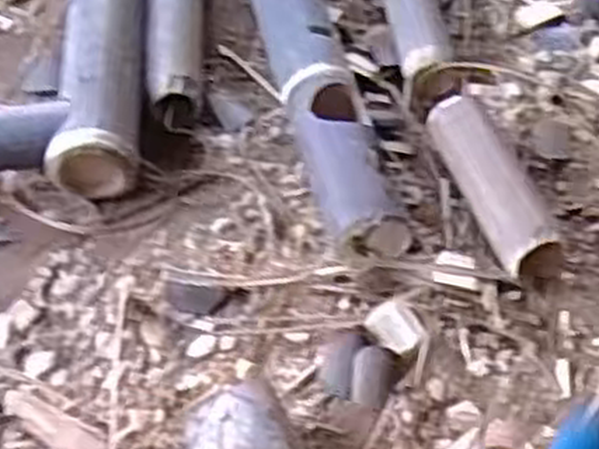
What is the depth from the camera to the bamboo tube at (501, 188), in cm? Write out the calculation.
Edges: (445, 99), (547, 278)
Actual span across the line of sight ≈ 18.5 cm
Span in the image = √((547 - 445)² + (278 - 99)²) = 206 px
Focal length ≈ 980 px
Depth = focal length · actual span / span in the image = 980 · 18.5 / 206 = 88.0 cm
